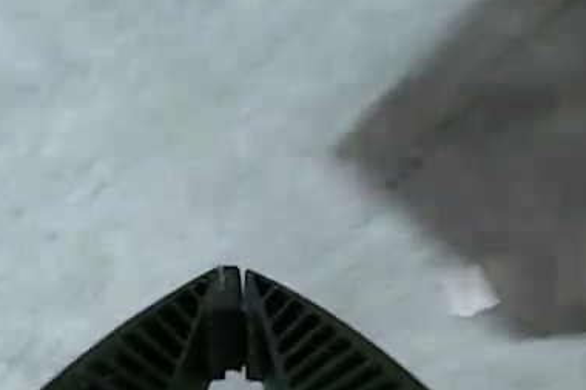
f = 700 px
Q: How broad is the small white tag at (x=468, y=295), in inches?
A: 0.6in
